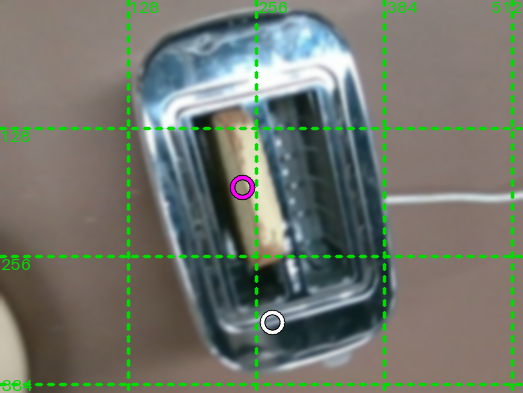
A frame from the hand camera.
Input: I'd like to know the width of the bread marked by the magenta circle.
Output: I'd put it at 3.2 cm.
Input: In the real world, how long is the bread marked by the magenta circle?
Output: Approximately 10.8 cm.
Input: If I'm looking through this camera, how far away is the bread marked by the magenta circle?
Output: 43.1 cm.
